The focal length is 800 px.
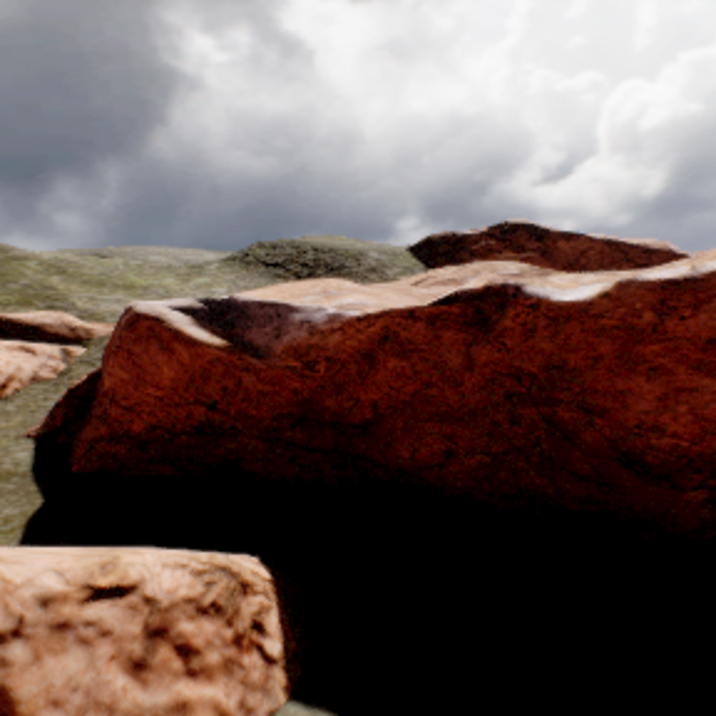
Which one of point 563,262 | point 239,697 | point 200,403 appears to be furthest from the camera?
point 563,262

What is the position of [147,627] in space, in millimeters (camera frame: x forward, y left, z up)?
(14412, 3820, -4853)

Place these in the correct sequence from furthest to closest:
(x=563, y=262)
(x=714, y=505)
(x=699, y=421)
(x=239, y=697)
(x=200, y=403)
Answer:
1. (x=563, y=262)
2. (x=200, y=403)
3. (x=714, y=505)
4. (x=699, y=421)
5. (x=239, y=697)

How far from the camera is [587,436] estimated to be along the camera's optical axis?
20.9 m

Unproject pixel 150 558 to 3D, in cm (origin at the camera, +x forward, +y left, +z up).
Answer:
(1569, 412, -393)

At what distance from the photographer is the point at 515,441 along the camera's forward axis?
22061 millimetres

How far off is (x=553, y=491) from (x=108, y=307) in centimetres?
3483

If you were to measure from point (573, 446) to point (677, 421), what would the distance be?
292 centimetres

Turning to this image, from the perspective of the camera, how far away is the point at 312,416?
22.9m

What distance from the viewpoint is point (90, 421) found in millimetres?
26308

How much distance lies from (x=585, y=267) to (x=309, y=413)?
156ft

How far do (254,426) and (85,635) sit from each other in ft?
34.3

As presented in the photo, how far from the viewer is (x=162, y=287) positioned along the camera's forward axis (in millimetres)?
59034

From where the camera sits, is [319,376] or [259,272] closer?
[319,376]

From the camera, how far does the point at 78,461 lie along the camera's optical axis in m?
25.4

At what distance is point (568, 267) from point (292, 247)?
23262 mm

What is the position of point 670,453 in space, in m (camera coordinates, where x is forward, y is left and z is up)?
(19.96, -7.56, -2.30)

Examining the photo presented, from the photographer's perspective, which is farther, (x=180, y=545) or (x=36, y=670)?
(x=180, y=545)

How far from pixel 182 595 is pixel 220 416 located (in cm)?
898

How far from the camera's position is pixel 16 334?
38794mm

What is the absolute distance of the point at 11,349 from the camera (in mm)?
35360

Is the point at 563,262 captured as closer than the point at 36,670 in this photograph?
No

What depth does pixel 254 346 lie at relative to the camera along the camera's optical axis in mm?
22845
